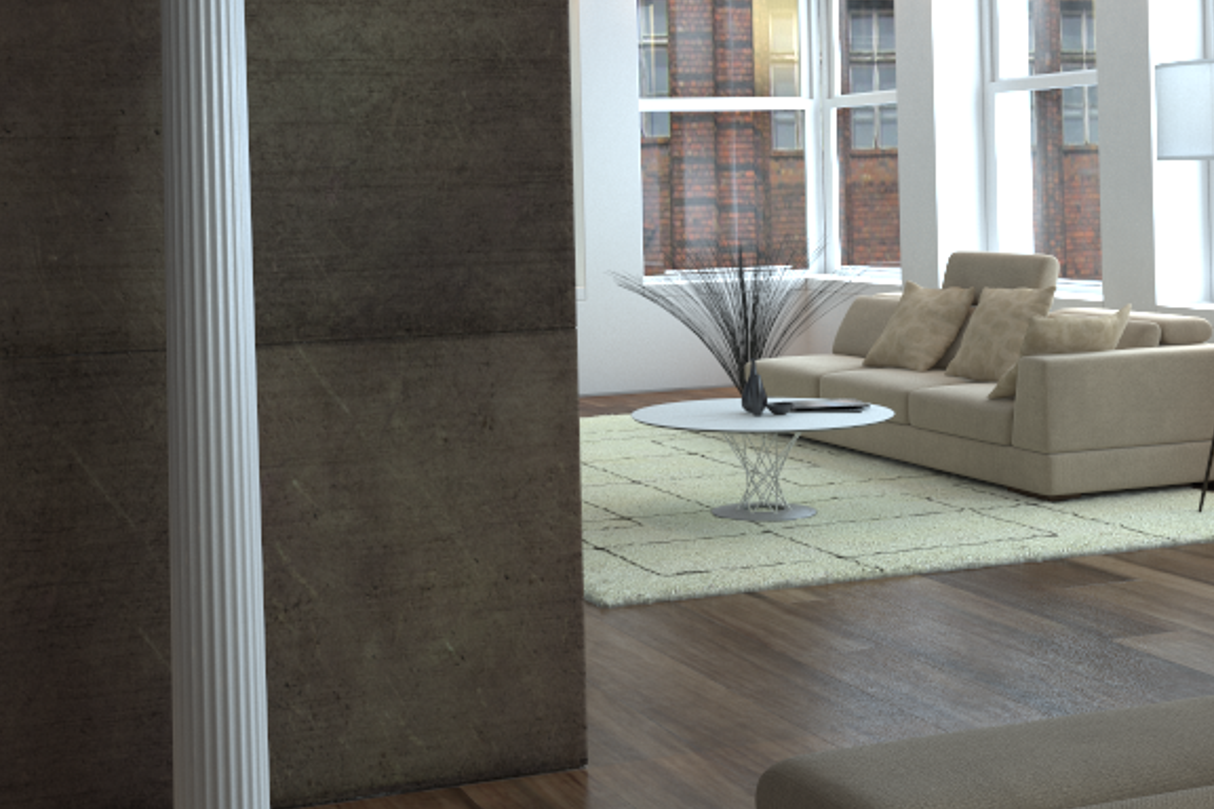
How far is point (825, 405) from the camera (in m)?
7.440
